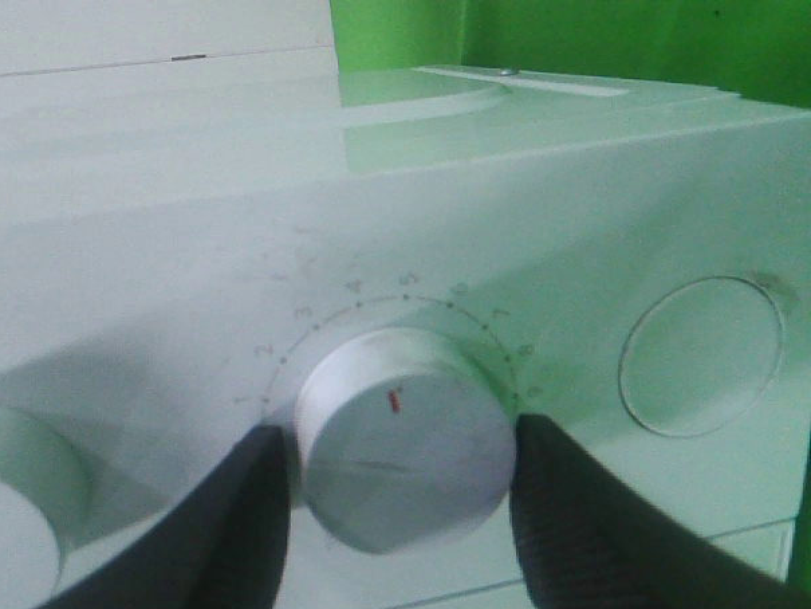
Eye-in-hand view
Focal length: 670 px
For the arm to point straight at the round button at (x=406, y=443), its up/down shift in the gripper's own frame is 0.5 inches up.
